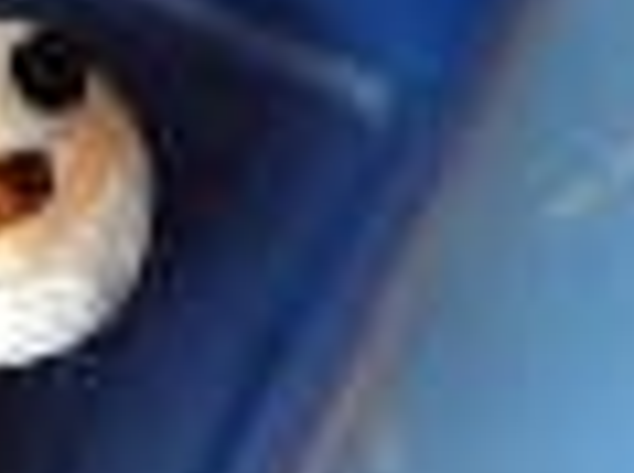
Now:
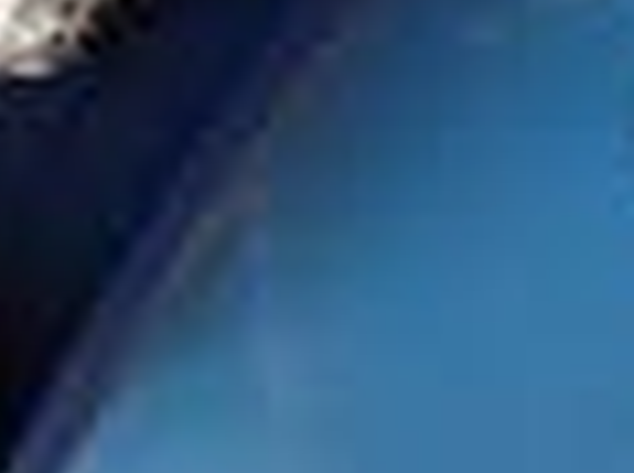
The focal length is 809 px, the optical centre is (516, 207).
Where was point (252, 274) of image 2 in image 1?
out of view
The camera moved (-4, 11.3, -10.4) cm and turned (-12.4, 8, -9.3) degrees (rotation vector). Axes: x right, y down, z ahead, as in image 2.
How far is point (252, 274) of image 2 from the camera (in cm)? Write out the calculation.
Match in image 1: out of view, so can't triangulate
Estimated depth ~ 30.0 cm
